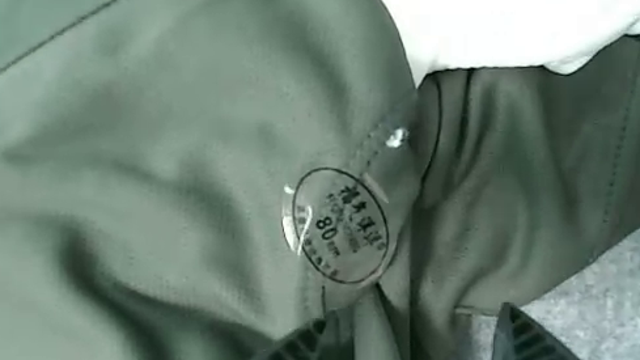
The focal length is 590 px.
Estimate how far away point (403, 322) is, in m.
0.17
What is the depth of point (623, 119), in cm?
16.4
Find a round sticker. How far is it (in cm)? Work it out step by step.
Pixel: (340, 227)
Edges: (297, 186), (381, 265)
Apparent span = √((381 − 297)² + (265 − 186)²) = 115 px
Actual span ≈ 3.0 cm
Depth = focal length × actual span ÷ apparent span = 590 × 3.0 ÷ 115 = 15.4 cm
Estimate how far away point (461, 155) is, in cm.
17.0
